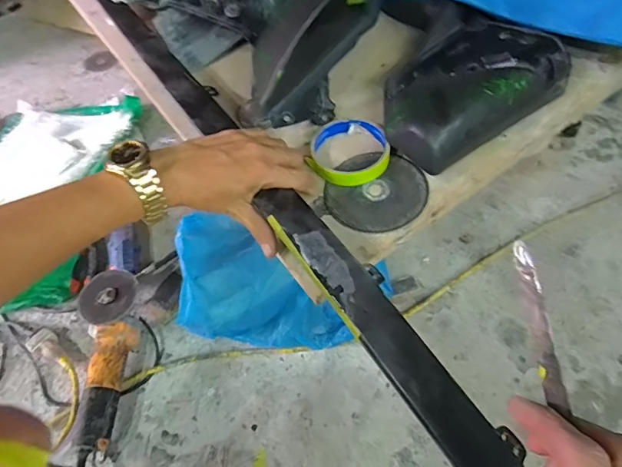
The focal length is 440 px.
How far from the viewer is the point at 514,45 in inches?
19.28

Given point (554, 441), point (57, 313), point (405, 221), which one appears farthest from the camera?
point (57, 313)

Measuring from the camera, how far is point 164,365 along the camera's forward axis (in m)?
0.760

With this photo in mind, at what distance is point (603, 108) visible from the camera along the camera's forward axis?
1033mm

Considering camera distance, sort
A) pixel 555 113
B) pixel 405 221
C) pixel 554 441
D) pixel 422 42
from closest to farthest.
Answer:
pixel 554 441
pixel 405 221
pixel 555 113
pixel 422 42

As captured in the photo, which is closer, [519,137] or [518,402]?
[518,402]

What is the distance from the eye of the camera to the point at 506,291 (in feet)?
2.563

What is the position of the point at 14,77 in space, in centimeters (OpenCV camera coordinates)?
(-86.4, -45.3, 128.2)

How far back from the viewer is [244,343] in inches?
30.62

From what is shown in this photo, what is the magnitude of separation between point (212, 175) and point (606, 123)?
3.319ft

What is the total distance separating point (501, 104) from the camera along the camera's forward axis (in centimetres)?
44.9

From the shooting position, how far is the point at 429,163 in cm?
44.1

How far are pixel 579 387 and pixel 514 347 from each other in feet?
0.347

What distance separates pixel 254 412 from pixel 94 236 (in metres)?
0.474

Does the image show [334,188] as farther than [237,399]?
No

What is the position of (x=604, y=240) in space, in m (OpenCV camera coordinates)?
(0.547, 0.014, 0.820)

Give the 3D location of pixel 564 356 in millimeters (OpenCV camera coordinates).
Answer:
(379, 185, 660)

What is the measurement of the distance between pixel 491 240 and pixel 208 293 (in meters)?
0.540

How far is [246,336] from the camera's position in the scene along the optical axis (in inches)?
29.40

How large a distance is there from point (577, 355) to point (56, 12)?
1.741m

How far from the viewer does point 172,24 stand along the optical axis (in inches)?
22.75

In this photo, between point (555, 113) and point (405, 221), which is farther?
point (555, 113)

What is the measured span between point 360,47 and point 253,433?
1.935ft
